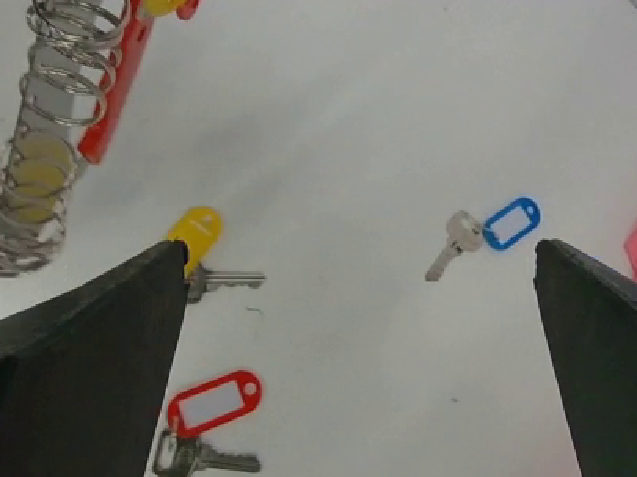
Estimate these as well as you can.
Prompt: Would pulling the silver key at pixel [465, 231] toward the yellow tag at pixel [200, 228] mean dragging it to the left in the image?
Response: Yes.

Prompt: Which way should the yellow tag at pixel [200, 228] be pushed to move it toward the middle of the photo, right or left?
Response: Right.

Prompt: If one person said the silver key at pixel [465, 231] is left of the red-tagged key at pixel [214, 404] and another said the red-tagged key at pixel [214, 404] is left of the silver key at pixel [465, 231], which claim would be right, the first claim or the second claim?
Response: The second claim.

